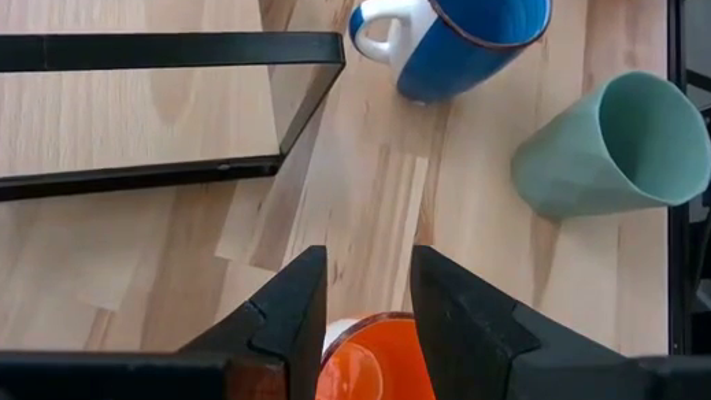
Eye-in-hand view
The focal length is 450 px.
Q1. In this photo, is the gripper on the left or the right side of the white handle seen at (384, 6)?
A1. left

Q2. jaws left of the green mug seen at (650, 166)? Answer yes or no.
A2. yes

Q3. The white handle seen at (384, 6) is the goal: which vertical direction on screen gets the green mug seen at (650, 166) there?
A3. up

